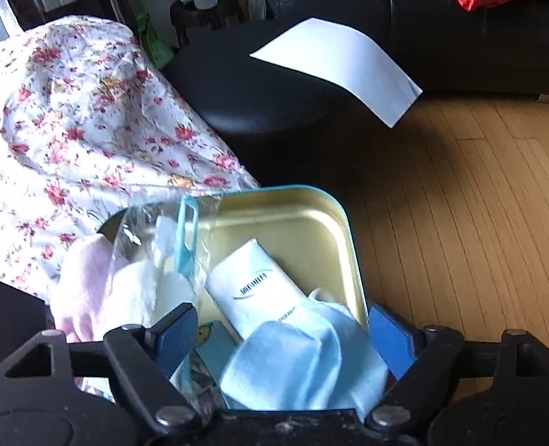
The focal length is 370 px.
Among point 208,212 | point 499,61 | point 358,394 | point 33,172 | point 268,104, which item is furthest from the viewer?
point 499,61

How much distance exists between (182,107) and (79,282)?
0.33 m

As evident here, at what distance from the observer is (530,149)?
81.1 cm

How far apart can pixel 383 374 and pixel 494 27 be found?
34.27 inches

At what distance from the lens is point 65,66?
464 millimetres

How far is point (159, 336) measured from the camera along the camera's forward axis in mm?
101

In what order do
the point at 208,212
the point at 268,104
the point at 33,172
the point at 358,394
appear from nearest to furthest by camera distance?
the point at 358,394
the point at 208,212
the point at 33,172
the point at 268,104

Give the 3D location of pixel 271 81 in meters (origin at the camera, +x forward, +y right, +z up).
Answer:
(0.540, -0.006, 0.217)

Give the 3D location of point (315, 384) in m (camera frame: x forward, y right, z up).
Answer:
(0.160, 0.019, -0.076)

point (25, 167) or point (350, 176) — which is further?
point (350, 176)

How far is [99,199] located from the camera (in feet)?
1.02

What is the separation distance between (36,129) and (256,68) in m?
0.35

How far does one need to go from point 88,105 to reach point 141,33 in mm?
578

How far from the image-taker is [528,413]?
0.158ft

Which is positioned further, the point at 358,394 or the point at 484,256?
the point at 484,256

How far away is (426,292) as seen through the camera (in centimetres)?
64.2

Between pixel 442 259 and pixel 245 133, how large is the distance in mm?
454

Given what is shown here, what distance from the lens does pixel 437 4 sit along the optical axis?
654mm

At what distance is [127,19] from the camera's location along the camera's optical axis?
2.507 ft

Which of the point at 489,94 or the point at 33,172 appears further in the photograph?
the point at 489,94

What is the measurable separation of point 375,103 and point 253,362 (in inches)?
18.78

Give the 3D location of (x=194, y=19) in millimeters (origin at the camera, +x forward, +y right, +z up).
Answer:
(851, -214, 535)

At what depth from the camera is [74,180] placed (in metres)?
0.34
